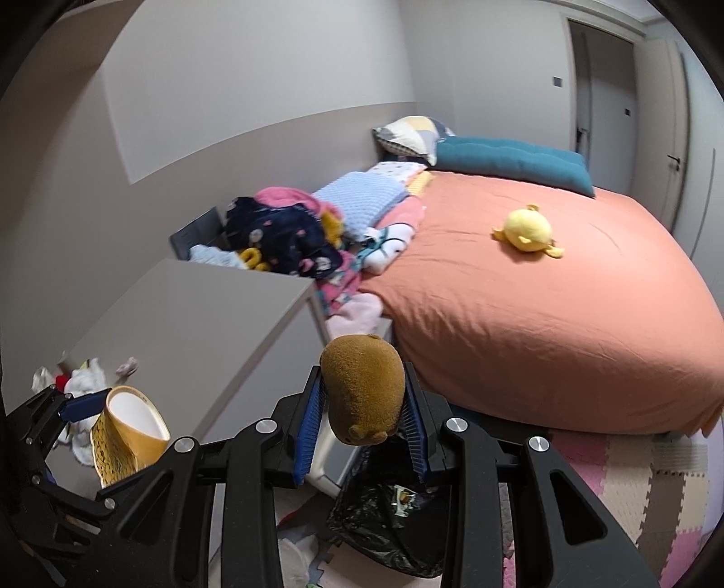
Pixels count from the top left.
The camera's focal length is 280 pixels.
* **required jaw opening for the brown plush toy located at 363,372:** 0.030 m.
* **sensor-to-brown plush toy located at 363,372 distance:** 0.100 m.
